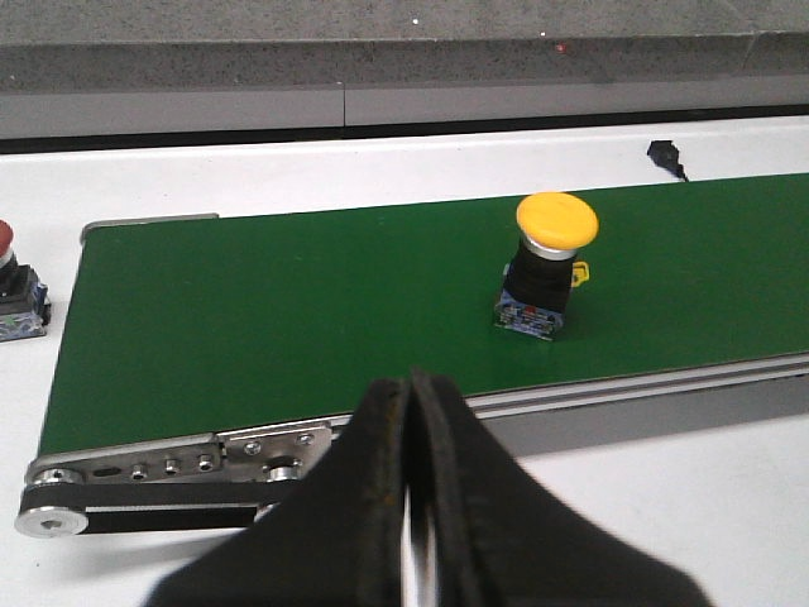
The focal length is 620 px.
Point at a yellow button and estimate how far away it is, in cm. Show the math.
Pixel: (558, 220)
Endpoints: (517, 221), (597, 221)
Size in the image = 597 - 517 = 80 px
Actual size ≈ 3.7 cm
Distance from the camera = focal length × actual size / size in the image = 620 × 3.7 / 80 = 28.7 cm
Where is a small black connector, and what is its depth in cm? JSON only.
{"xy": [664, 154], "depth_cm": 57.9}
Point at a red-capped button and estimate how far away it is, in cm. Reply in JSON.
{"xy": [6, 234], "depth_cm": 36.1}
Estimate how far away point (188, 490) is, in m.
0.281
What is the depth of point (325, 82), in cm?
53.1
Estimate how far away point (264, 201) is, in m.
0.508
